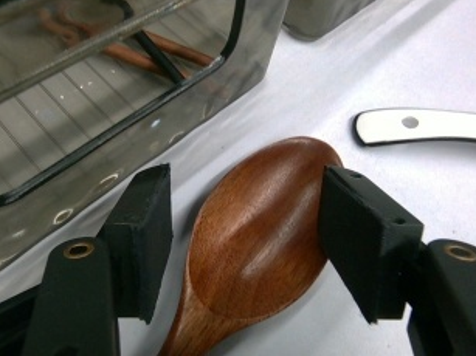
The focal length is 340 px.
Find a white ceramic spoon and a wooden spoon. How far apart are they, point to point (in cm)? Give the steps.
White ceramic spoon: pixel (389, 126), depth ≈ 13.5 cm
Wooden spoon: pixel (256, 259), depth ≈ 9.0 cm
Difference in the image plane ≈ 7.2 cm
Depth difference = 13.5 − 9.0 = 4.5 cm
Distance = √(difference in the image plane² + depth difference²) = √(7.2² + 4.5²) = 8.5 cm
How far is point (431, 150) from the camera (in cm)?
14.4
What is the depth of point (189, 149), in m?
0.132
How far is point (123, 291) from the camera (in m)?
0.071
